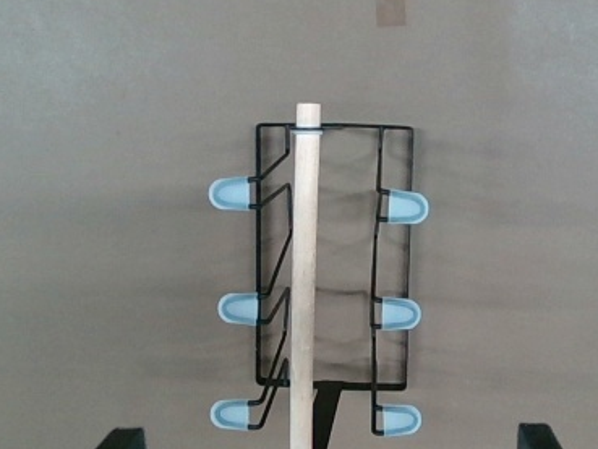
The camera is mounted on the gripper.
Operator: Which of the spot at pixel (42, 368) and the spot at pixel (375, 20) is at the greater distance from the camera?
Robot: Farther: the spot at pixel (42, 368)
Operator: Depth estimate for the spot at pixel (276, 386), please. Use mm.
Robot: About 571 mm.
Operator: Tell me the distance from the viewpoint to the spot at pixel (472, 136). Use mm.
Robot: Its depth is about 506 mm.
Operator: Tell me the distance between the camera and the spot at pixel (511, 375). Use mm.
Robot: 536 mm.
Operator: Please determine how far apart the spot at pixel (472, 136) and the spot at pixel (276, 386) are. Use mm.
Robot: Approximately 278 mm.
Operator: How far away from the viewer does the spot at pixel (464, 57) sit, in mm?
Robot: Depth: 496 mm.
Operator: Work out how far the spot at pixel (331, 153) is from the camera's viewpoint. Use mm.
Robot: Looks like 527 mm.
